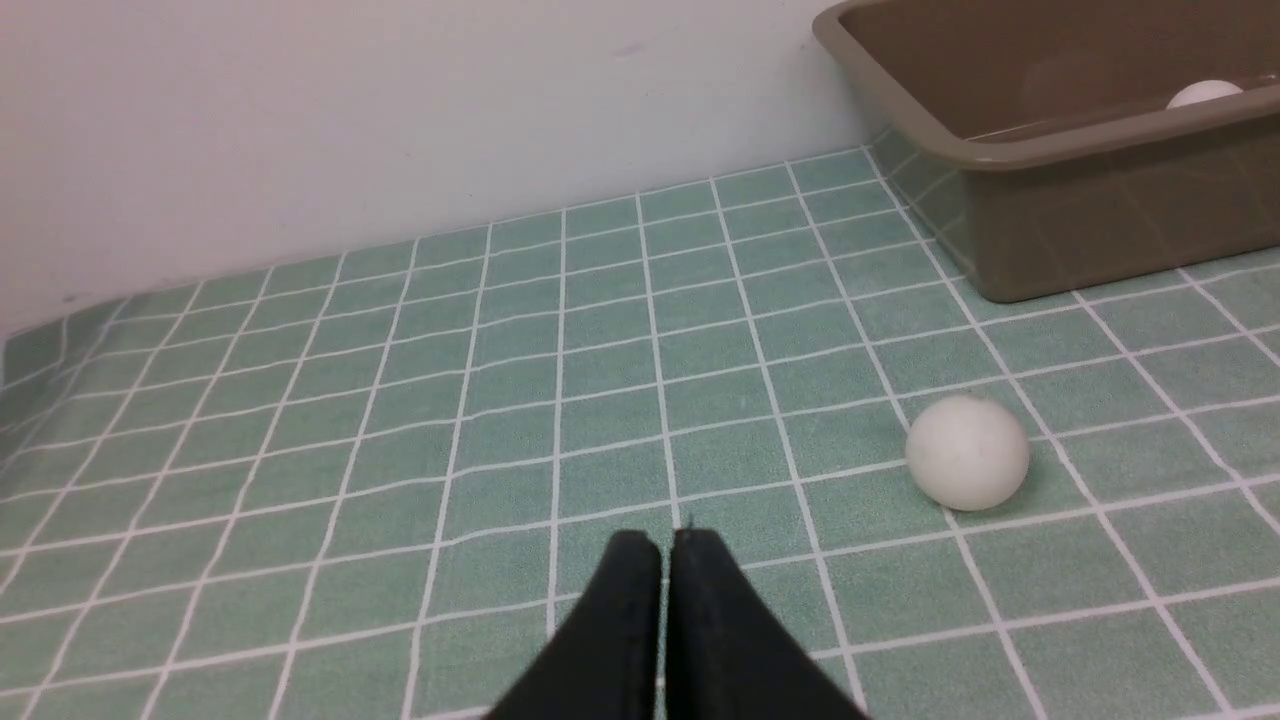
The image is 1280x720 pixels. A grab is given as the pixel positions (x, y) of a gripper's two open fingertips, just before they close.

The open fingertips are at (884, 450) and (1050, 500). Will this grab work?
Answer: Yes

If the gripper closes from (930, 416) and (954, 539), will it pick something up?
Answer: Yes

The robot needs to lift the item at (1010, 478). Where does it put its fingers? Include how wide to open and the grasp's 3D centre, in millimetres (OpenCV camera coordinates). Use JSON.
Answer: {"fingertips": [[876, 479], [1062, 465]], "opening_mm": 63, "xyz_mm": [114, 36, 319]}

